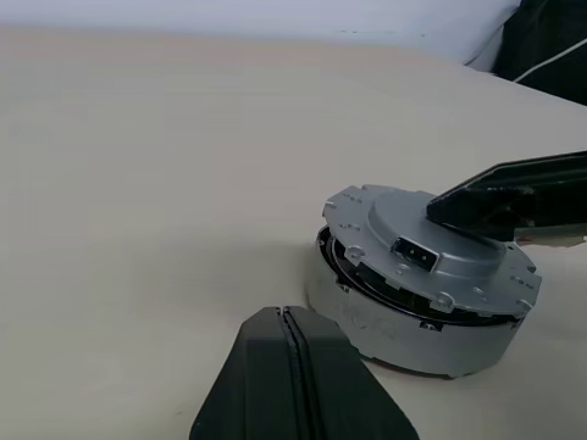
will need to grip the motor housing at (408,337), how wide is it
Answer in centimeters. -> About 7.9 cm.
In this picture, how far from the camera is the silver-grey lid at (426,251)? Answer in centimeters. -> About 17.6 cm.
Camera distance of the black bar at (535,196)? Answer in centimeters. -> About 16.4 cm.
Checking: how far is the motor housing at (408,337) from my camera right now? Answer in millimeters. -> About 179 mm.
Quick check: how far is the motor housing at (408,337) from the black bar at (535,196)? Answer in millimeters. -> About 65 mm.
